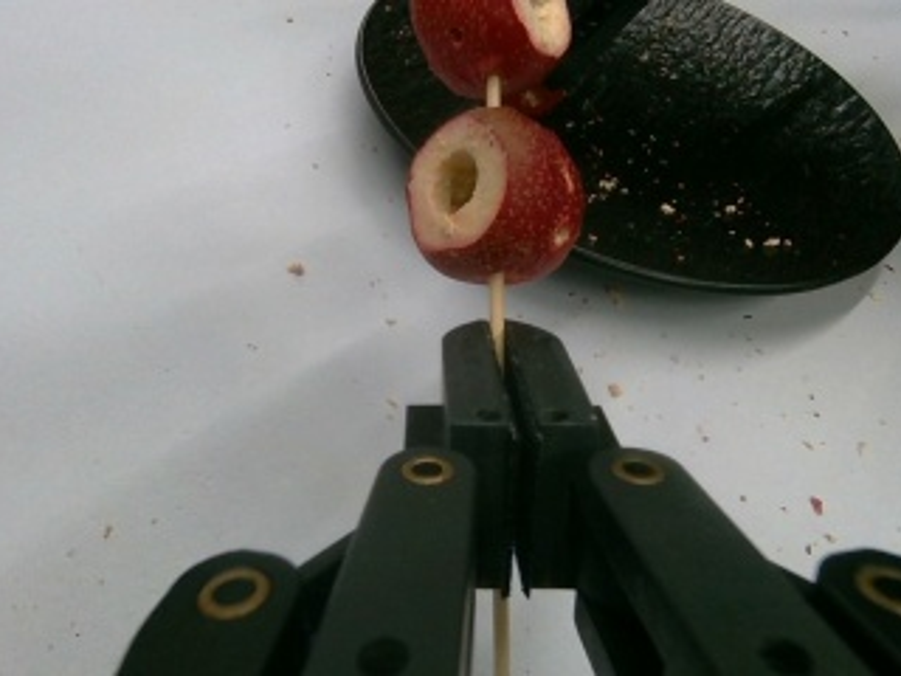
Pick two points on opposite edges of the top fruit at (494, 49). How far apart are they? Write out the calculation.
Physical size ≈ 2.4 cm
Edges: (423, 49), (564, 49)
Size in the image = 564 - 423 = 141 px
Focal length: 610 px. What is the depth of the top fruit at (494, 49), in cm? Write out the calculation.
Distance from the camera = focal length · physical size / size in the image = 610 · 2.4 / 141 = 10.4 cm
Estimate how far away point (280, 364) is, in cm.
15.8
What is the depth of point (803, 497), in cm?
15.8
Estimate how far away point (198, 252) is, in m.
0.176
